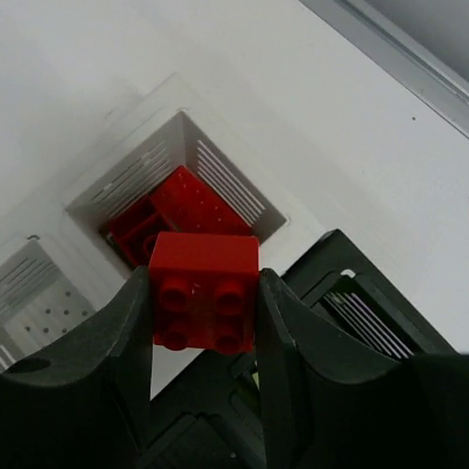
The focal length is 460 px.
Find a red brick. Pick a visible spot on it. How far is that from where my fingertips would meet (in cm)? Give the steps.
Where the fingertips would meet: at (206, 277), depth ≈ 14.9 cm
Red brick: at (203, 307), depth ≈ 13.3 cm
Forward = object depth − fingertip depth = 13.3 − 14.9 = -1.6 cm
Right of the fingertips ≈ -0.1 cm
Down from the fingertips ≈ 0.7 cm
Distance = √(forward² + right² + down²) = √((-1.6)² + (-0.1)² + 0.7²) = 1.7 cm
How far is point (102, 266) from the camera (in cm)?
20.6
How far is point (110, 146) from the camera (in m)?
0.216
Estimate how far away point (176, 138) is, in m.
0.247
